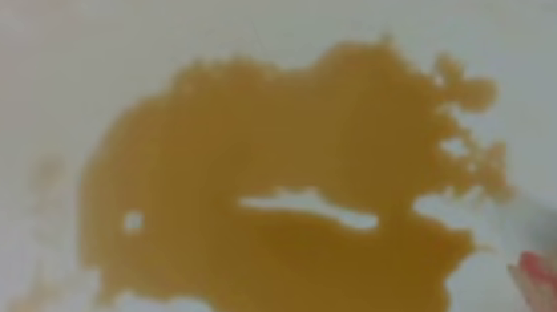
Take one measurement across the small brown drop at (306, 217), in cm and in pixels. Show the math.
Real size: about 15.2 cm
Edges: (118, 121), (446, 289)
Apparent size = sqrt((446 - 118)^2 + (289 - 121)^2) = 369 px
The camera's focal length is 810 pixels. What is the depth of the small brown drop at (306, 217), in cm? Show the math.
Depth = focal length * real size / apparent size = 810 * 15.2 / 369 = 33.4 cm
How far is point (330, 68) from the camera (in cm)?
32.8
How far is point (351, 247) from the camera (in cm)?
31.4
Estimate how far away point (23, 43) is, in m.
0.35
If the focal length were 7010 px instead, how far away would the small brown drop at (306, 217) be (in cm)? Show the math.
Depth = focal length * real size / apparent size = 7010 * 15.2 / 369 = 288.8 cm
